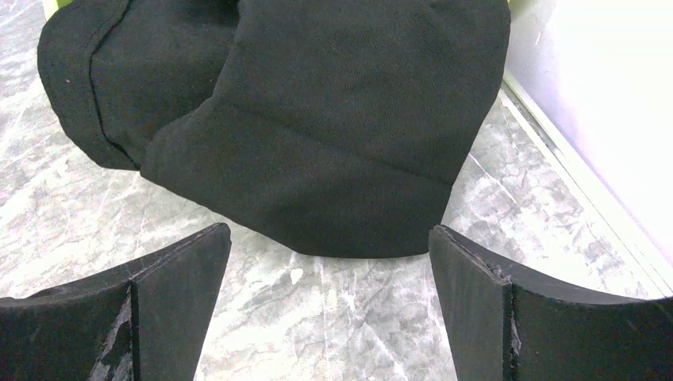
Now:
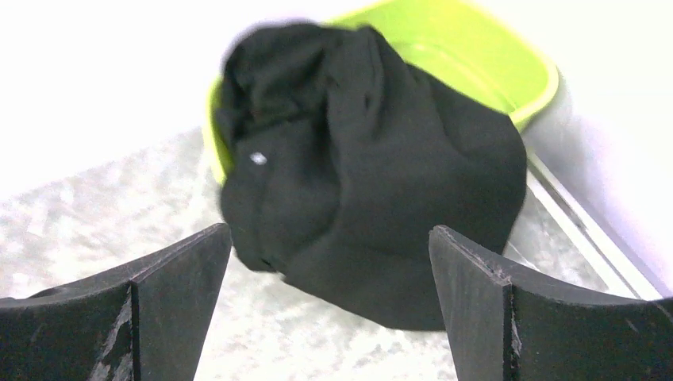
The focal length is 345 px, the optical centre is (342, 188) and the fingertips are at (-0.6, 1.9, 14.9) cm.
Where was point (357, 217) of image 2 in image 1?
[261, 68]
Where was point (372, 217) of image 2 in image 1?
[286, 74]
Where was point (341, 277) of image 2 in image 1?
[232, 167]
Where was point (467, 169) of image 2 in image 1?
[433, 26]
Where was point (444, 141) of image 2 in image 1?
out of view
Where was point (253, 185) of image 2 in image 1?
[101, 17]
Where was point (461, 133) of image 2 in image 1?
out of view
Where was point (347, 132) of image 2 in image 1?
out of view
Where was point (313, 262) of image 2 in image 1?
[189, 141]
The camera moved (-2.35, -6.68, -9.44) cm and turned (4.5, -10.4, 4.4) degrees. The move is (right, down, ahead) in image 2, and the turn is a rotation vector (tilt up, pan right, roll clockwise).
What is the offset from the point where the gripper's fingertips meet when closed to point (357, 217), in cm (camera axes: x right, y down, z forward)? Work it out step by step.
Match in image 1: (261, 68)
Lens distortion: small
Without the rotation = (261, 68) rotated by (-4.5, 10.4, -4.4) degrees = (319, 104)
Shift in y = 104 − 217 = -113 px
Pixels from centre = 104 − 188 = -84 px
Depth = (focal length × move down − pixels from centre × move ahead) / shift = (345 × (-6.68) − (-84) × (-9.44)) / (-113) = (-2304.6 − 792.96) / (-113) = -3097.56 / (-113) = 27.4 cm
Right of the camera = (x − centre x) × depth / focal length = (357 − 342) × 27.4 / 345 = 1.2 cm
Down from the camera = (y − centre y) × depth / focal length = (217 − 188) × 27.4 / 345 = 2.3 cm
Offset = (right, down, depth) − fingertips = (1.2, 2.3, 27.4) − (-0.6, 1.9, 14.9) = (1.8, 0.4, 12.5) cm
Would closing now pinch that exact spot? no
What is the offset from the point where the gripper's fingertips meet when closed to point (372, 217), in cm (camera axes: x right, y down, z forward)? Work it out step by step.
Match in image 1: (286, 74)
Lens distortion: small
Without the rotation = (286, 74) rotated by (-4.5, 10.4, -4.4) degrees = (342, 107)
Shift in y = 107 − 217 = -110 px
Pixels from centre = 107 − 188 = -81 px
Depth = (focal length × move down − pixels from centre × move ahead) / shift = (345 × (-6.68) − (-81) × (-9.44)) / (-110) = (-2304.6 − 764.64) / (-110) = -3069.24 / (-110) = 27.9 cm
Right of the camera = (x − centre x) × depth / focal length = (372 − 342) × 27.9 / 345 = 2.4 cm
Down from the camera = (y − centre y) × depth / focal length = (217 − 188) × 27.9 / 345 = 2.3 cm
Offset = (right, down, depth) − fingertips = (2.4, 2.3, 27.9) − (-0.6, 1.9, 14.9) = (3.0, 0.4, 13.0) cm
Would closing now pinch that exact spot? no
